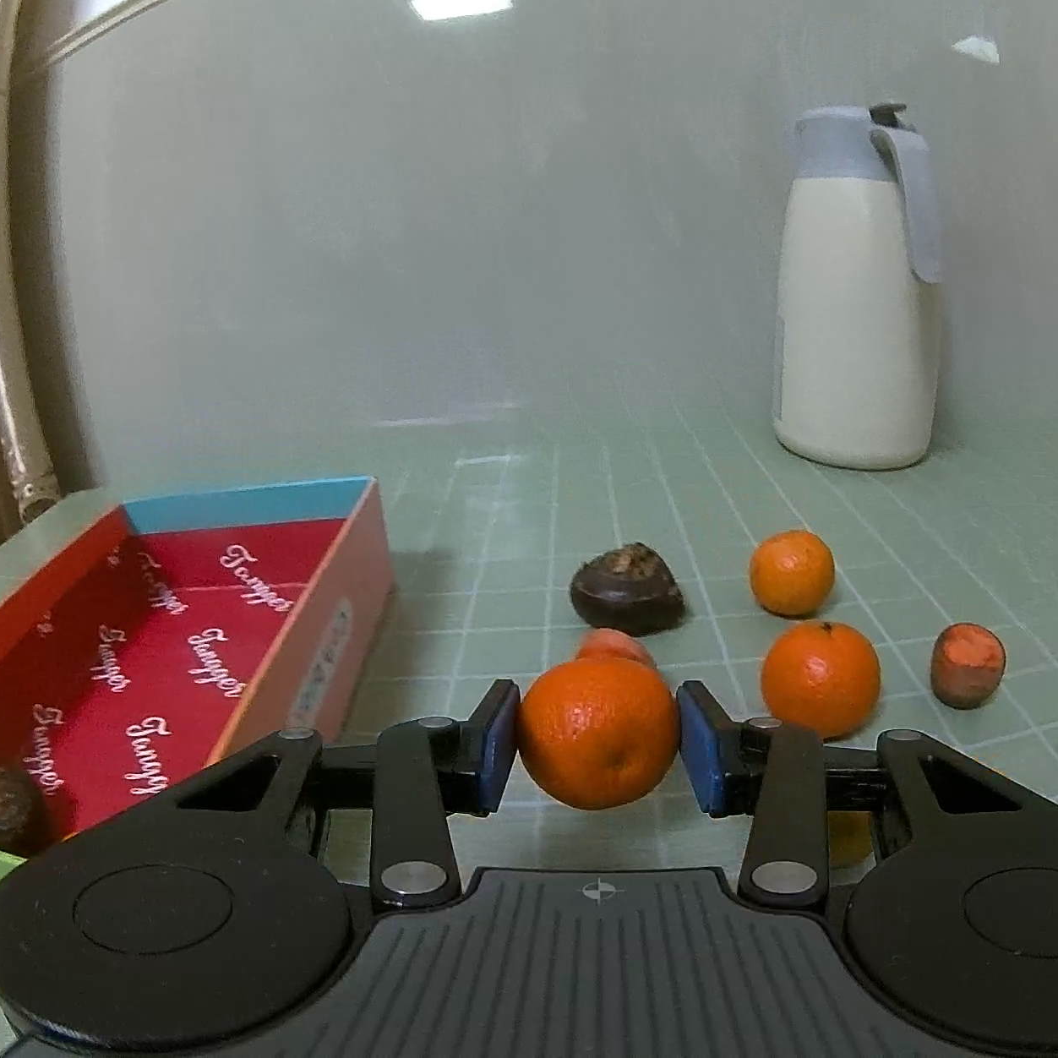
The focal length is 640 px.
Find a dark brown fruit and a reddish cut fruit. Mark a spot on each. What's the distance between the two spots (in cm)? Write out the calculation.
Dark brown fruit: at (624, 590), depth ≈ 25.8 cm
Reddish cut fruit: at (968, 665), depth ≈ 19.3 cm
Difference across the image ≈ 12.2 cm
Depth difference = 25.8 − 19.3 = 6.5 cm
Distance = √(difference across the image² + depth difference²) = √(12.2² + 6.5²) = 13.8 cm
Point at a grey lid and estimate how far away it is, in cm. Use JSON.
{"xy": [837, 145], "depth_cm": 33.9}
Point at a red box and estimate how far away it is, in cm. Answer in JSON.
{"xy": [100, 678], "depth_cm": 23.0}
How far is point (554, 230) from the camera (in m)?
0.473
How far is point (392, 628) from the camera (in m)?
0.277
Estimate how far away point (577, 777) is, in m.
0.123
